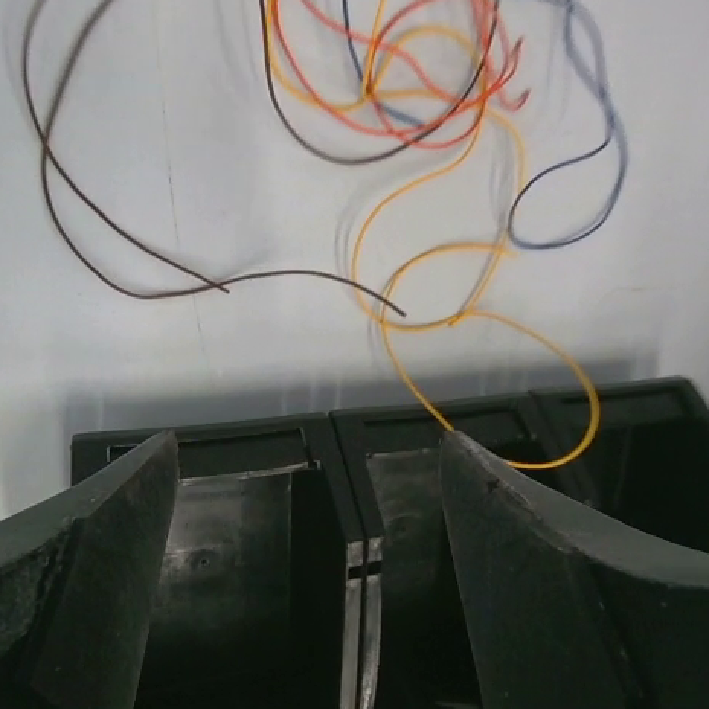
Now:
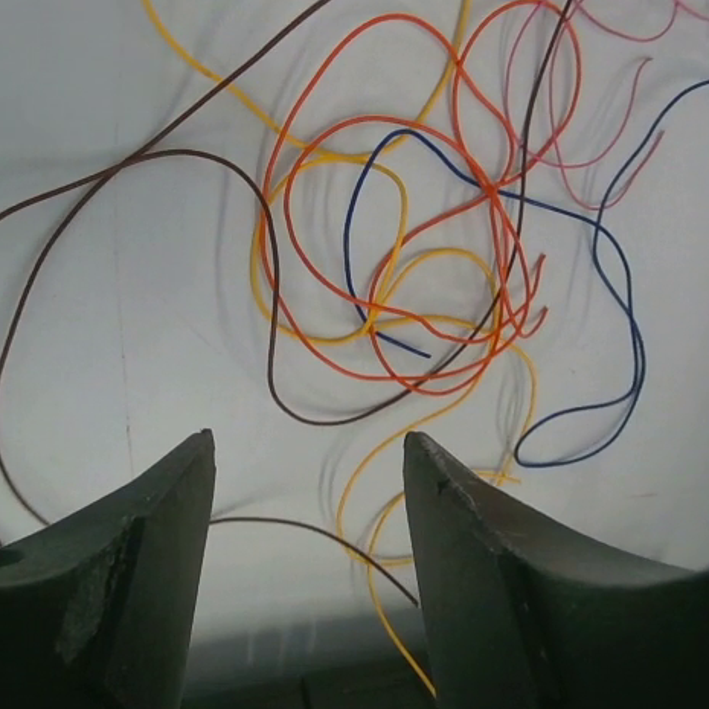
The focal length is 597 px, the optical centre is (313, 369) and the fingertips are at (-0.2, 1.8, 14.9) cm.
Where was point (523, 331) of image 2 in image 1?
[509, 106]
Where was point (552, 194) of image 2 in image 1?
out of view
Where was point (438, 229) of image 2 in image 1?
[425, 9]
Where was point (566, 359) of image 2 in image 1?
[550, 139]
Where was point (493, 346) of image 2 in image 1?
[481, 111]
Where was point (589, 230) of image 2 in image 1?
[562, 17]
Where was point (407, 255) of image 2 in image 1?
[399, 31]
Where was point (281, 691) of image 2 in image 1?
[312, 421]
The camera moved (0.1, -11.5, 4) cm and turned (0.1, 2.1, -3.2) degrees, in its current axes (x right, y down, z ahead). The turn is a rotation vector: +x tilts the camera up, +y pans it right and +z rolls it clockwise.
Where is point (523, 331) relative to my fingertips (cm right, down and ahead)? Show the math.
Match in image 1: (509, 106)
Lens distortion: small
With the camera's turn undone = (509, 106) rotated by (-0.1, -2.1, 3.2) degrees = (499, 121)
Shift in y = 121 - 331 = -210 px
Pixels from centre = 121 - 369 = -248 px
Depth = (focal length * move down - pixels from centre * move ahead) / shift = (597 * (-11.5) - (-248) * 4) / (-210) = (-6865.5 - (-992)) / (-210) = -5873.5 / (-210) = 28.0 cm
Right of the camera = (x - centre x) * depth / focal length = (523 - 313) * 28.0 / 597 = 9.8 cm
Down from the camera = (y - centre y) * depth / focal length = (331 - 369) * 28.0 / 597 = -1.8 cm
Offset = (right, down, depth) - fingertips = (9.8, -1.8, 28.0) - (-0.2, 1.8, 14.9) = (10.0, -3.6, 13.1) cm
Between the fingers? no
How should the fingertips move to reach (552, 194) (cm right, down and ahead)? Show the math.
Match in image 1: out of view, so can't triangulate
Depth by eye ≈ 26.6 cm
Right of the camera ≈ 10.8 cm
Down from the camera ≈ -7.8 cm
Offset = (right, down, depth) - fingertips = (10.8, -7.8, 26.6) - (-0.2, 1.8, 14.9) = (11.0, -9.6, 11.7) cm
Between the fingers? no
